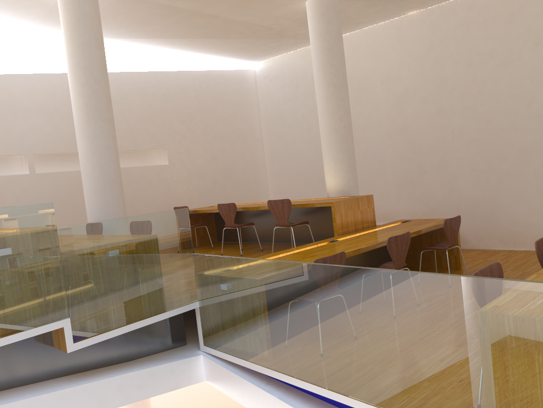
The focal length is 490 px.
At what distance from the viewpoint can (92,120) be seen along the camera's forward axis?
5319 millimetres

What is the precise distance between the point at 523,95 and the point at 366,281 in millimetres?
4826

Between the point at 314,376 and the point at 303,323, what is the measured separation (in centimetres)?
33

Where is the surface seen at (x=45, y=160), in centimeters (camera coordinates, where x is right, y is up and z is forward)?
(-323, 62, 698)

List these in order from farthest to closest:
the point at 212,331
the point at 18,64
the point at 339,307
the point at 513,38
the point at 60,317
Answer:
the point at 18,64
the point at 513,38
the point at 212,331
the point at 60,317
the point at 339,307

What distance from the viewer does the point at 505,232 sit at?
21.4 feet

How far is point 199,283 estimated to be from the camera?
3.96 metres

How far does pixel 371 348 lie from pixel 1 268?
87.1 inches

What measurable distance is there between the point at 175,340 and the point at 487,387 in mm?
2678

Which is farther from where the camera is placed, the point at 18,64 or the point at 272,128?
the point at 272,128

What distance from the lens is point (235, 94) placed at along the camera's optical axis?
30.3 ft

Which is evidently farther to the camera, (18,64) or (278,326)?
(18,64)

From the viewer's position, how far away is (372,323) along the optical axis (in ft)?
8.51

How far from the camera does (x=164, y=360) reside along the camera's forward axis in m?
3.80

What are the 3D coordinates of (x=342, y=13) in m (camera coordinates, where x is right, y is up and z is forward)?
(1.00, 2.70, 6.90)

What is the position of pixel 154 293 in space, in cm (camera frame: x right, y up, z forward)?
(-89, -68, 370)

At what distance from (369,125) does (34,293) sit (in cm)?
599

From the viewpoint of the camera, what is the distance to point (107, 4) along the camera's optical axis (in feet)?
19.3

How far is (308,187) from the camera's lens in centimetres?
895

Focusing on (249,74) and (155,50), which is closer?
(155,50)

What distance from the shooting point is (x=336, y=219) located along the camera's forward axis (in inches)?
211

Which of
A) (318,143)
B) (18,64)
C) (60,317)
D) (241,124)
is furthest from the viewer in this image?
(241,124)

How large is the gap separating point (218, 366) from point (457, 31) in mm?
5506
